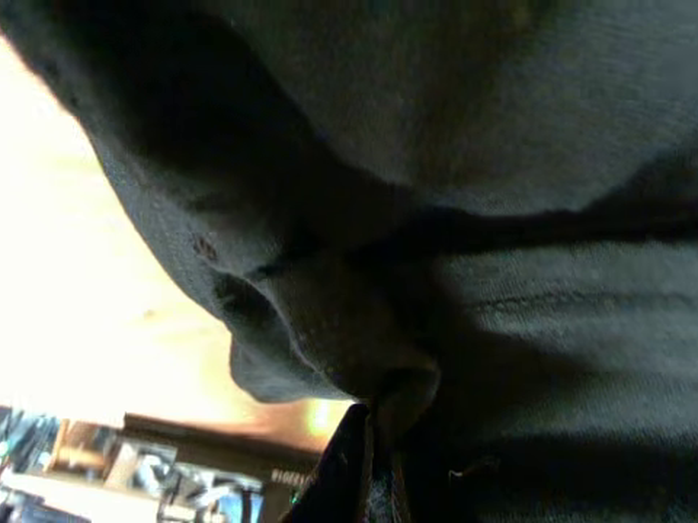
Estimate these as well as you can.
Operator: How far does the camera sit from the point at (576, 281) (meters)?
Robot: 0.103 m
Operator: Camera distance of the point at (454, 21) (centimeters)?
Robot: 7.8 cm
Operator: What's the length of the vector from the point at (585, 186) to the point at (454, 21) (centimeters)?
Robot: 4.2 cm
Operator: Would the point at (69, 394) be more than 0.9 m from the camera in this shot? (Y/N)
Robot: N
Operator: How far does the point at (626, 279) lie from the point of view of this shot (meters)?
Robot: 0.102 m
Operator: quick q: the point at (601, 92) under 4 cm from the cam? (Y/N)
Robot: N
